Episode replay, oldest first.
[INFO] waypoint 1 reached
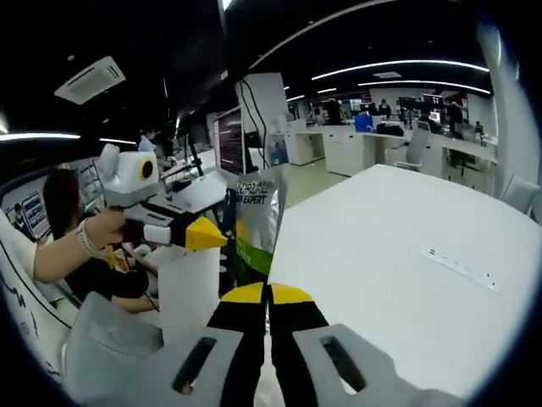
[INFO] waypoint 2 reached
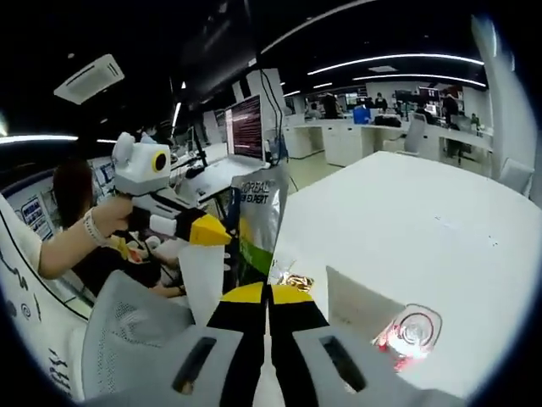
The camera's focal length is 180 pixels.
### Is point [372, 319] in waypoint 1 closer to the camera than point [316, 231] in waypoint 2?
yes

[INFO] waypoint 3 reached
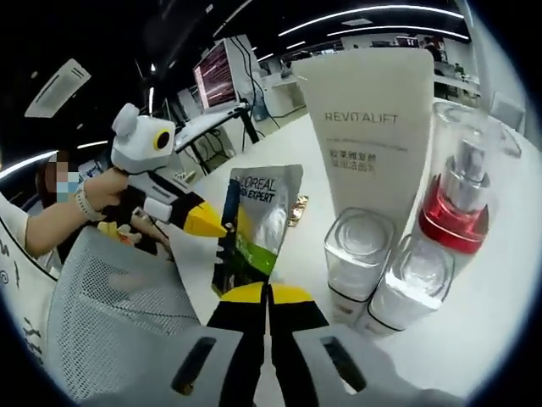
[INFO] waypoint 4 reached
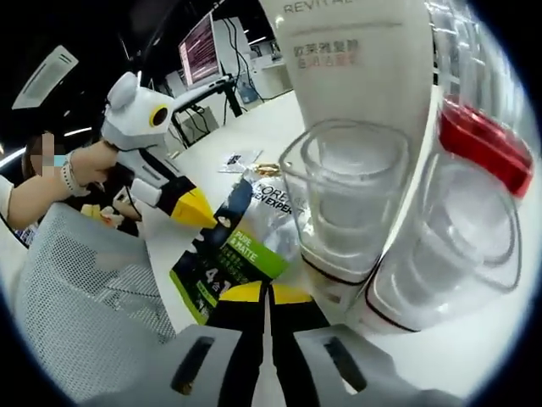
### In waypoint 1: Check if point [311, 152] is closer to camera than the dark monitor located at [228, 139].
no

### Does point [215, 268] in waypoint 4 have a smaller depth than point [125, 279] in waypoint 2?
yes

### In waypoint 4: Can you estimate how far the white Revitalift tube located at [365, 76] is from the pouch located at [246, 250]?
148 millimeters

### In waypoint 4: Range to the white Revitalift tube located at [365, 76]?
34 millimeters

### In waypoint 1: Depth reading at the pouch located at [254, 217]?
137 millimeters

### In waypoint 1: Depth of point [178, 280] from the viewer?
403 millimeters

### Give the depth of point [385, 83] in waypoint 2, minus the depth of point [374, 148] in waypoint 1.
1108 millimeters

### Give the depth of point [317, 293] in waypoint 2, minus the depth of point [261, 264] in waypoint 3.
147 millimeters

